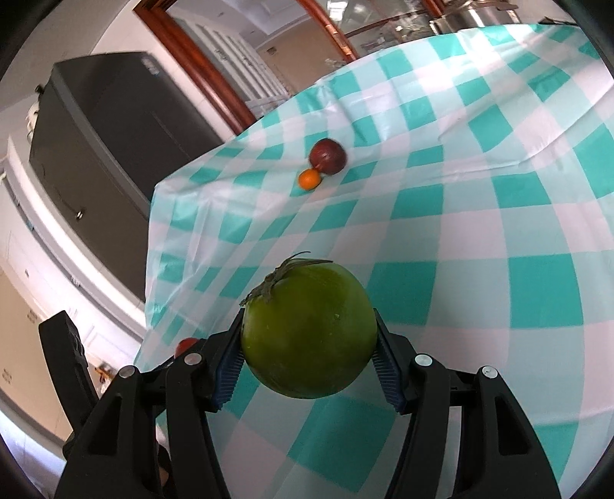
camera to the point at <310, 207> distance pls
[centimetres]
34 centimetres
Is the point at <297, 430> more than 30 centimetres from where the picture was taken? Yes or no?
No
Judging by depth only, is the point at <406, 390> nearer to the viewer than the point at <385, 160>? Yes or no?
Yes
Find the distance between the point at <311, 72> and the camera. [centimetres]
323 centimetres
The point at <147, 355> is how far from the camera? [centimetres]
32 centimetres
How far into the scene is the point at <467, 427>, counting from the camera? [centimetres]
5 centimetres
